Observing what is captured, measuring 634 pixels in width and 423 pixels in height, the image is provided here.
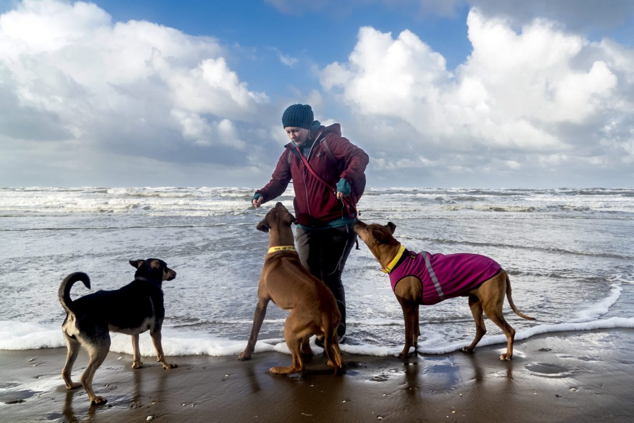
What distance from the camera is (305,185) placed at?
401cm

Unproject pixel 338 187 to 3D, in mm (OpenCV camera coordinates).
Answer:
(201, -216, 3615)

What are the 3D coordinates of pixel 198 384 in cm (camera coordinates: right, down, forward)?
(-96, 140, 319)

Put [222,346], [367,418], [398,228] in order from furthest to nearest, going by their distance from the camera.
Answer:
1. [398,228]
2. [222,346]
3. [367,418]

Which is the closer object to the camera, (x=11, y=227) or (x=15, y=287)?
(x=15, y=287)

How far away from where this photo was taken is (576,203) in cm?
2606

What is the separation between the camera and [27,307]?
5.23 meters

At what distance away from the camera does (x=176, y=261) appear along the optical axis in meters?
8.00

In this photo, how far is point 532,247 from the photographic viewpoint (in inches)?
386

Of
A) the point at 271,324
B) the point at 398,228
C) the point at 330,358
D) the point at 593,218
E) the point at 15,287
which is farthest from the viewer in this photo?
the point at 593,218

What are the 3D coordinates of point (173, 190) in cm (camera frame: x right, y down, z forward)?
(-1551, -225, 4250)

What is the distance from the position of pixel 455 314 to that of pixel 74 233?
11565mm

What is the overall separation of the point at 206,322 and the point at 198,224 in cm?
1062

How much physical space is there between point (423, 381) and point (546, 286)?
4197 millimetres

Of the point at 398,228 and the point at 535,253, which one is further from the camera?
the point at 398,228

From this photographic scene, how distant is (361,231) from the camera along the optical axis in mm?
3957

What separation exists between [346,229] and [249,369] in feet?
5.26

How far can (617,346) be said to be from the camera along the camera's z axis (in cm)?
389

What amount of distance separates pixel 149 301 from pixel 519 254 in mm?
8086

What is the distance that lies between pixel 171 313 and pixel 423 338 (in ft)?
10.3

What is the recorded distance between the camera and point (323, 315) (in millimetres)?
3053

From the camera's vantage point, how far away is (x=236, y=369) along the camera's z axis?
349 cm

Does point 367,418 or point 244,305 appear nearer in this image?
point 367,418
